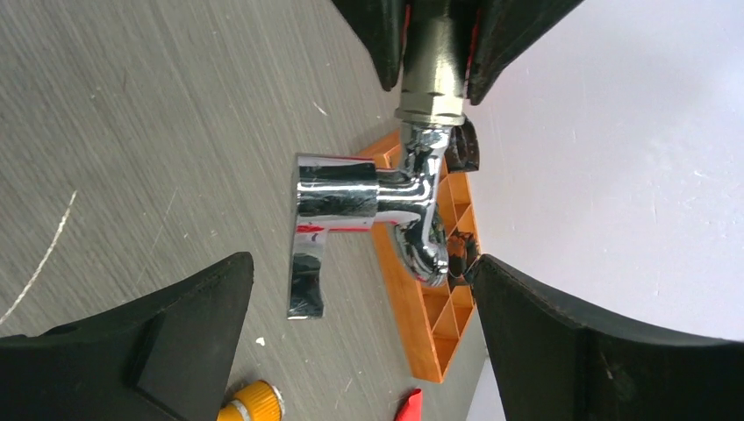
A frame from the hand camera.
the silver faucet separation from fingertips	3.2cm
